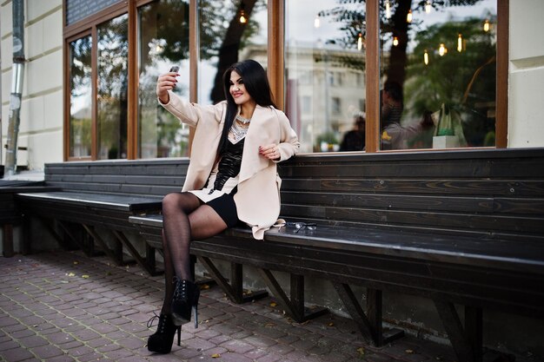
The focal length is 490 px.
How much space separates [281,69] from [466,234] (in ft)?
7.60

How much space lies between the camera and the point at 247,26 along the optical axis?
8.00 m

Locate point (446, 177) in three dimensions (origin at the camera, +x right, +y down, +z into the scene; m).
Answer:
(1.15, -0.02, 3.20)

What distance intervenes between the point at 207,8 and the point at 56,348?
14.8 ft

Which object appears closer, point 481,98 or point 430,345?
point 430,345

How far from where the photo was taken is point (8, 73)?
29.9ft

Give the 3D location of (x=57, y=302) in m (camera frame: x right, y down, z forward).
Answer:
(-1.98, 1.12, 4.50)

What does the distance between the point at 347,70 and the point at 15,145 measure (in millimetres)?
7238

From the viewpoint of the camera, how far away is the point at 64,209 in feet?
20.1

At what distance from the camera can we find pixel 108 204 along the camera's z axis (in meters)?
5.01

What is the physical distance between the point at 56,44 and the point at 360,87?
217 inches

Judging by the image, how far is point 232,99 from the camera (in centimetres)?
393

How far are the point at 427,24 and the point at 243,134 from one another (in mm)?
7533

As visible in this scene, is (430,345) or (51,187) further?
(51,187)

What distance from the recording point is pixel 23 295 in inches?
188

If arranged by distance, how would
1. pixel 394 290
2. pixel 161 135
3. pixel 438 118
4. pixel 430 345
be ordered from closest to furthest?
pixel 394 290
pixel 430 345
pixel 438 118
pixel 161 135

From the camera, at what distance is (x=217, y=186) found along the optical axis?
377cm

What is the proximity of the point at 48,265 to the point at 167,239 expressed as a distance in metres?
3.66

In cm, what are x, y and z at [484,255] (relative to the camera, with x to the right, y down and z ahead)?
(101, 36, 232)

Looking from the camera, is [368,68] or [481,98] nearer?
[368,68]

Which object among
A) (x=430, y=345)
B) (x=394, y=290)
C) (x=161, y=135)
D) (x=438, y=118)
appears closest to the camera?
(x=394, y=290)

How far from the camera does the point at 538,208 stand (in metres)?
2.80

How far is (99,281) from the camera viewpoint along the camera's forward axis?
17.3ft
